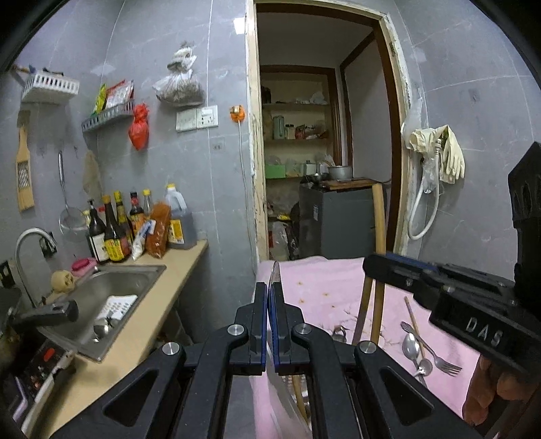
1. As seen in the photo, which lies farther from the camera: the pink cloth @ <321, 287> or the spot at <323, 139>?
The spot at <323, 139>.
2. What distance separates the spot at <208, 138> from the camera, in inches?
28in.
3. Say which is nearer to the lens: the spot at <143, 382> or the spot at <337, 103>.
The spot at <143, 382>.
4. Compute the depth of the spot at <426, 177> in camera coordinates. Report lengths in inches.
26in.
5. distance from camera to the spot at <119, 110>, in inches?
21in.
6. If I'm looking through this camera, how far away is the spot at <283, 67>, in inches?
62in.
